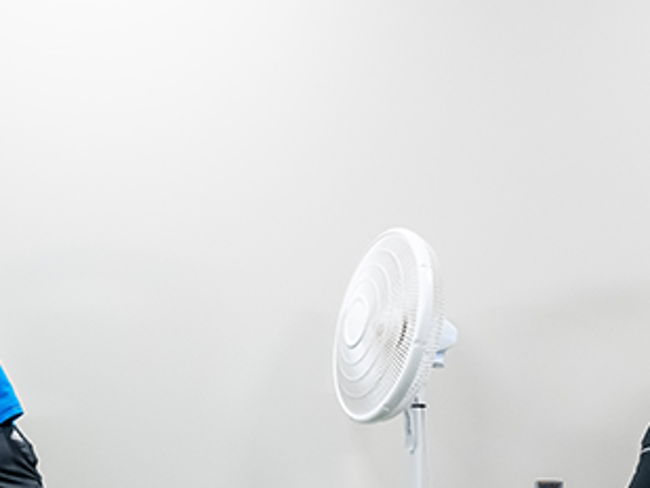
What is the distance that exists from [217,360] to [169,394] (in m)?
0.14

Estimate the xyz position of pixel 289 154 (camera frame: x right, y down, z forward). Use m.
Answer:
(-0.09, -0.21, 2.73)

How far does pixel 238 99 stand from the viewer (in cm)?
274

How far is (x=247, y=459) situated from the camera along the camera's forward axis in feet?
8.74

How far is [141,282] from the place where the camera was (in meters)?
2.68

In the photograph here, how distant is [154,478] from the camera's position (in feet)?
8.69

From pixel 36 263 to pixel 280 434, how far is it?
721 mm

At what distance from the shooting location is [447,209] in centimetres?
274

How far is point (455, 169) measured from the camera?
2750 millimetres

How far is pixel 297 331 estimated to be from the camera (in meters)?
2.69

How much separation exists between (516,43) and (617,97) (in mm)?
277

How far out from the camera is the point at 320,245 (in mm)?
2713

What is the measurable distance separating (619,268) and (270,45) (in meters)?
1.00

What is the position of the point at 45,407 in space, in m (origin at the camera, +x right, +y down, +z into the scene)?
(-0.68, 0.39, 2.65)

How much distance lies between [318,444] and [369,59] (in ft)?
3.08

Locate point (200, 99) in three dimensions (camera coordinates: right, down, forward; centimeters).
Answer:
(-30, -35, 273)

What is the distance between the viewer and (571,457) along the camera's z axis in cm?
271

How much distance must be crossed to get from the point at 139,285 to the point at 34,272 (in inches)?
10.1
